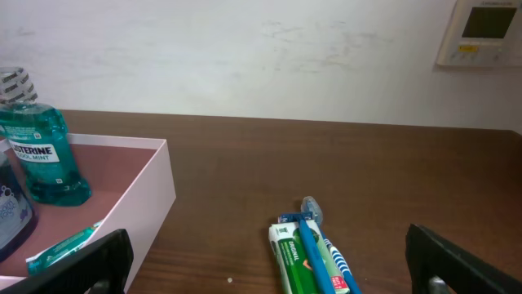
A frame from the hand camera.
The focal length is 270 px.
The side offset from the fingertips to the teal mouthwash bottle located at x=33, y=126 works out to 9.7 in to the left.
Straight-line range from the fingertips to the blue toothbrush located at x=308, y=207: 9.7 in.
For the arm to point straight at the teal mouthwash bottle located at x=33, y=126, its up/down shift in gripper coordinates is 1.1 in down.
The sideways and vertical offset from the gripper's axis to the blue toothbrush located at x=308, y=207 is 2.4 in to the right and 5.3 in down.
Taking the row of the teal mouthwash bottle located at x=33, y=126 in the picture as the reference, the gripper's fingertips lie below it.
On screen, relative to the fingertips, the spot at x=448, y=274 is lower.
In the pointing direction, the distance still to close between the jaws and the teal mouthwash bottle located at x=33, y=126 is 7.6 in.
